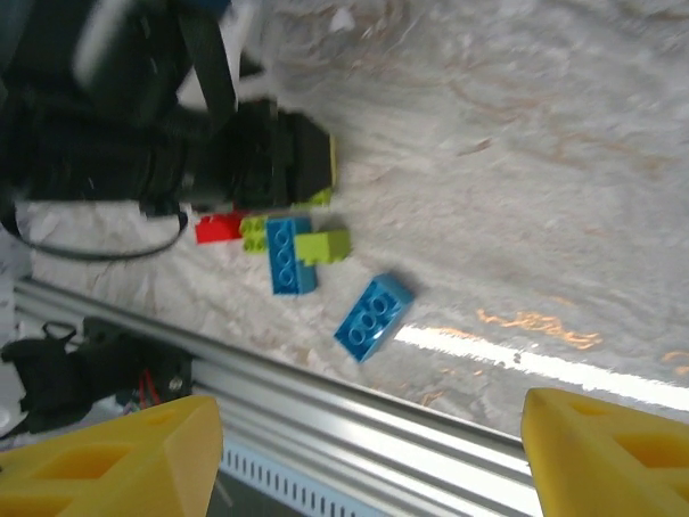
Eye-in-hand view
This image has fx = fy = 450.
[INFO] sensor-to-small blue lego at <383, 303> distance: 32.5 cm.
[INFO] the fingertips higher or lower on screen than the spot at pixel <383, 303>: Lower.
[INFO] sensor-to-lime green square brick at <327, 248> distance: 33.3 cm.
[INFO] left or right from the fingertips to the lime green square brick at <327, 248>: Left.
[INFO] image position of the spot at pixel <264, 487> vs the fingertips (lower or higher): Lower.
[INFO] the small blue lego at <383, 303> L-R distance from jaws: Right 1.2 cm.
